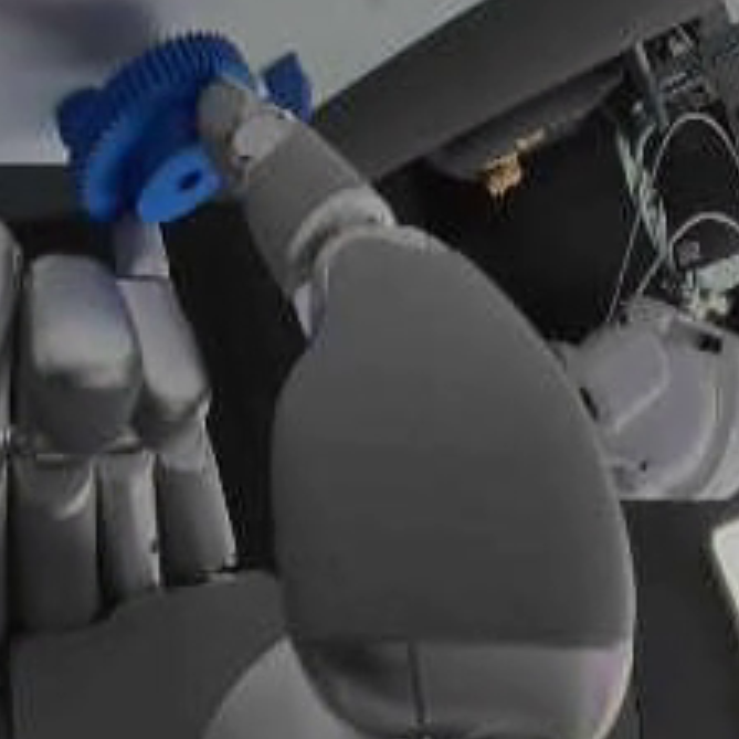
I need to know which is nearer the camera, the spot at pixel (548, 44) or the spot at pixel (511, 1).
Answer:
The spot at pixel (511, 1).
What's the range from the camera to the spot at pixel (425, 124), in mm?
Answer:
480 mm.
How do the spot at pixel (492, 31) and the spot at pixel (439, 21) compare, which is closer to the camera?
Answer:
The spot at pixel (439, 21).
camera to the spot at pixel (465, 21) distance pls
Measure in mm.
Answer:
256 mm.
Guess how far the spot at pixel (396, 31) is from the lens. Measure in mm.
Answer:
216 mm.
